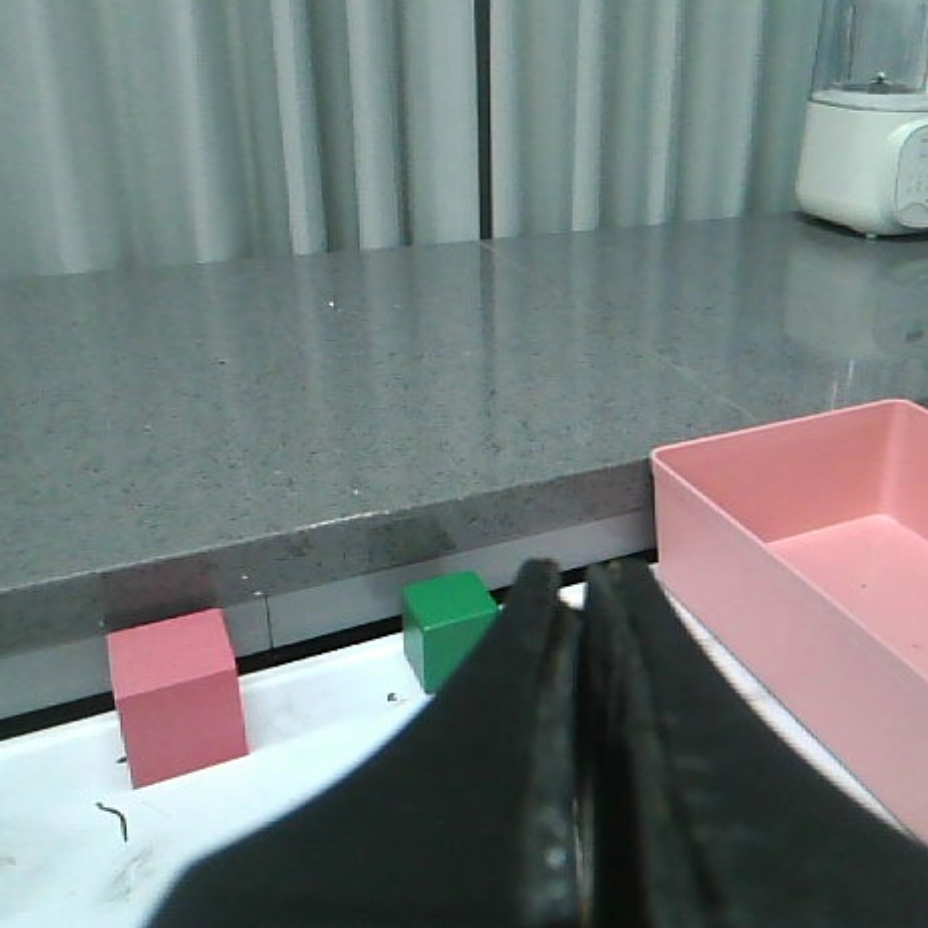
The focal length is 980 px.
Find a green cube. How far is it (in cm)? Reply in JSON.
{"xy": [448, 611], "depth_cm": 59.0}
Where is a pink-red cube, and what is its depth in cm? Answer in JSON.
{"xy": [177, 693], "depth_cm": 51.3}
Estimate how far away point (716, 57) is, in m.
1.338
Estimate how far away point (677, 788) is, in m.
0.071
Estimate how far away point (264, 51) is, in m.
1.085
